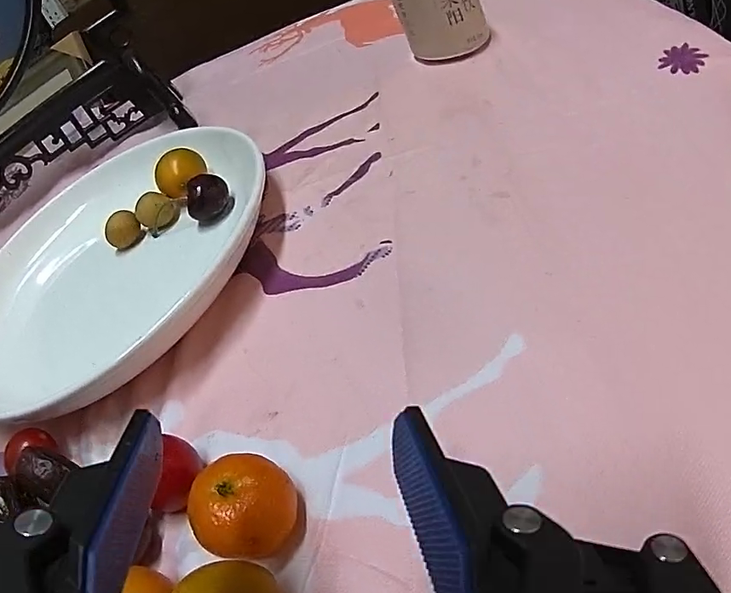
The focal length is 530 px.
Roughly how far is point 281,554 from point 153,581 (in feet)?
0.15

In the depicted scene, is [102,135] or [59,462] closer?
[59,462]

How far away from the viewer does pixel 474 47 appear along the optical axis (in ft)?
1.16

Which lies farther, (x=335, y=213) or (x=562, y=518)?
(x=335, y=213)

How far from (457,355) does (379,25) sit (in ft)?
1.29

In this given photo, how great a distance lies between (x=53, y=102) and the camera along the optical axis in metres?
0.44

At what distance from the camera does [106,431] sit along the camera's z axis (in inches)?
8.98

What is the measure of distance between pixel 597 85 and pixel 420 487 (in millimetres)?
266

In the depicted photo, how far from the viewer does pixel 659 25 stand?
28.6cm

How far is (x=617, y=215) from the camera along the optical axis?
0.677 feet

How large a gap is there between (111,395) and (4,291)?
18.0cm

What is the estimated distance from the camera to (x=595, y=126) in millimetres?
248

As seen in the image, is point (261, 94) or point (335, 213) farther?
point (261, 94)

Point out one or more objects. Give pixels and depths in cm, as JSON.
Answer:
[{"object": "pink drink can", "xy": [437, 0], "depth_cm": 32.6}, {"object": "smaller mandarin", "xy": [244, 504], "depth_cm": 15.4}, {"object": "white plate", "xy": [50, 403], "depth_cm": 19.9}]

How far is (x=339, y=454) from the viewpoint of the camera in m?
0.18

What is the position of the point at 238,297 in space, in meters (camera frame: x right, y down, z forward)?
(-0.065, 0.000, 0.262)

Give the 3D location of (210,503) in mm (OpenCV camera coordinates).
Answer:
(-48, 67, 155)

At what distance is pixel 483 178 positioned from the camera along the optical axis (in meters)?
0.26
